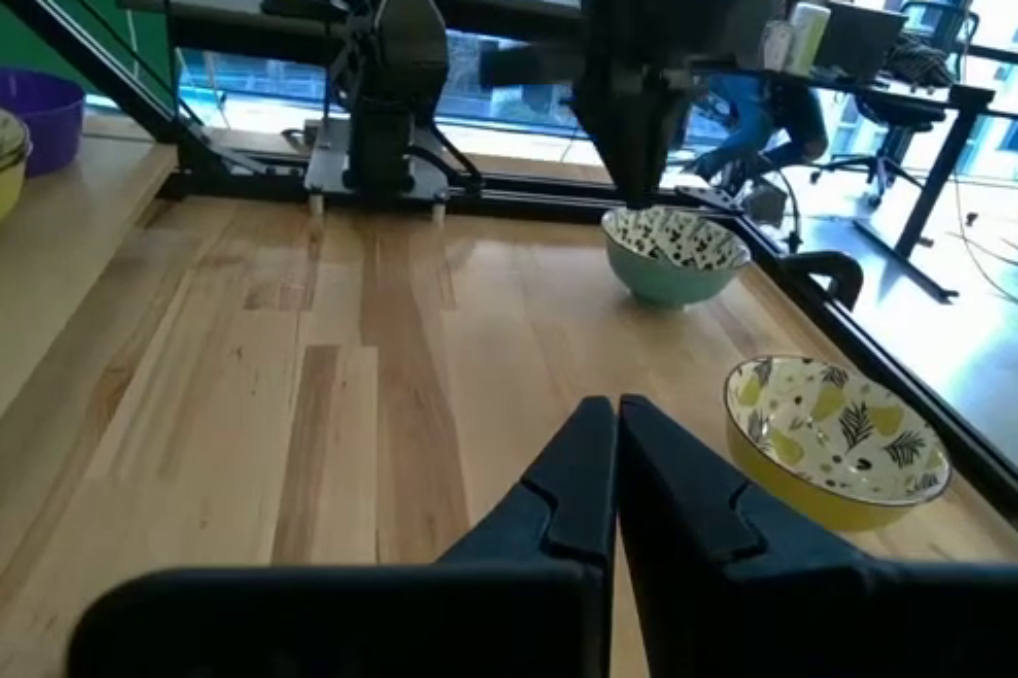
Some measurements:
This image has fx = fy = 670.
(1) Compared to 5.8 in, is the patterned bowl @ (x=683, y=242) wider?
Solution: no
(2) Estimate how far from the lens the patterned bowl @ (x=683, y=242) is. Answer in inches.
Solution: 23.1 in, roughly.
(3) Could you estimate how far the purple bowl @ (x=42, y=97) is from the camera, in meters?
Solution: I'd say 0.475 m.
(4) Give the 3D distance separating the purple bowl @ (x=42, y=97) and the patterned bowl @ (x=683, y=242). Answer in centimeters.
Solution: Approximately 50.0 cm.
